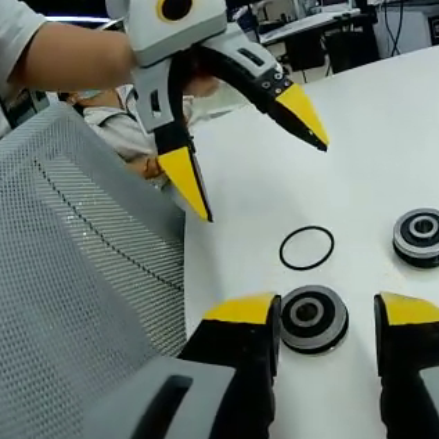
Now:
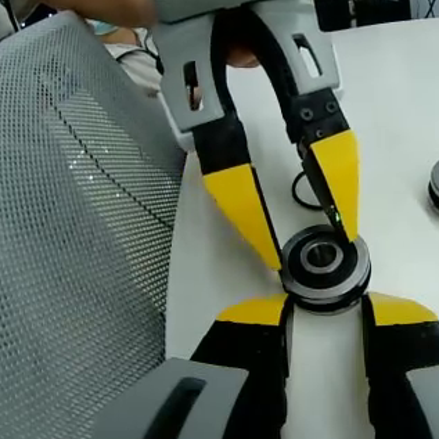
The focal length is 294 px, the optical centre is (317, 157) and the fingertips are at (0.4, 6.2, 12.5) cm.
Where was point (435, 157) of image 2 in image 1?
[397, 212]
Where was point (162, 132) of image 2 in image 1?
[164, 210]
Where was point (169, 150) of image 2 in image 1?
[172, 225]
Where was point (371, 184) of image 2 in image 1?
[345, 242]
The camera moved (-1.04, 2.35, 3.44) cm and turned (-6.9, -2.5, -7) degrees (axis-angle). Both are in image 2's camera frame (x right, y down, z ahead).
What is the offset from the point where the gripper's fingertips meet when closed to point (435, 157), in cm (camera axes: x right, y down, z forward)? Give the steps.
Match in image 1: (397, 212)
Lens distortion: too large to triangulate
Estimated depth ≈ 19.7 cm
Right of the camera ≈ 8.4 cm
Down from the camera ≈ 0.0 cm
Offset = (right, down, depth) - fingertips = (8.4, 0.0, 19.7) - (0.4, 6.2, 12.5) = (8.0, -6.2, 7.2) cm
Between the fingers? no
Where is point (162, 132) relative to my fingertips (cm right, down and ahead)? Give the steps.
Match in image 1: (164, 210)
Lens distortion: too large to triangulate
Estimated depth ≈ 25.7 cm
Right of the camera ≈ -15.0 cm
Down from the camera ≈ -2.4 cm
Offset = (right, down, depth) - fingertips = (-15.0, -2.4, 25.7) - (0.4, 6.2, 12.5) = (-15.4, -8.6, 13.2) cm
Between the fingers? no
